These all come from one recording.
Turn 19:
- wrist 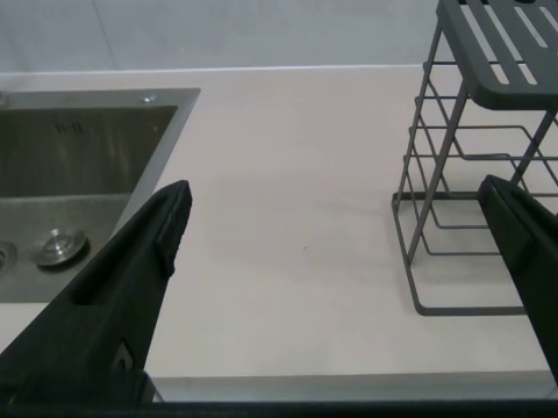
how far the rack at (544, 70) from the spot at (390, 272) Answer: 204 mm
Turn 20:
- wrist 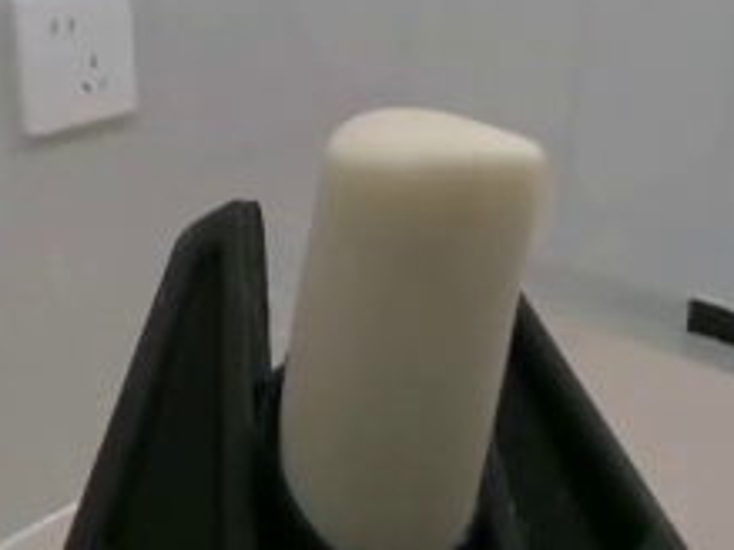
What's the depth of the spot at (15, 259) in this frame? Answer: 636 mm
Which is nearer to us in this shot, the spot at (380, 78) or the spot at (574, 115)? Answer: The spot at (380, 78)
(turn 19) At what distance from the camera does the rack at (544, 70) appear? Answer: 187 mm
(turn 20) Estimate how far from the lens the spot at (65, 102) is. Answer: 638 mm
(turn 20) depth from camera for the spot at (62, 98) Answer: 635 mm
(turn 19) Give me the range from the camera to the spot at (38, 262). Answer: 583 mm
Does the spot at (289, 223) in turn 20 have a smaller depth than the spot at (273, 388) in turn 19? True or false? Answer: False
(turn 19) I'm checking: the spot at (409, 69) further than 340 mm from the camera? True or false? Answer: True
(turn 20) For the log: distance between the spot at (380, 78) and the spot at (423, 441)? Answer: 836 mm
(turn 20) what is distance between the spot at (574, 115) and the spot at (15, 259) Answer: 725 mm
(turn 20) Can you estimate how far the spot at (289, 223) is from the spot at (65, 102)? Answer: 244 mm
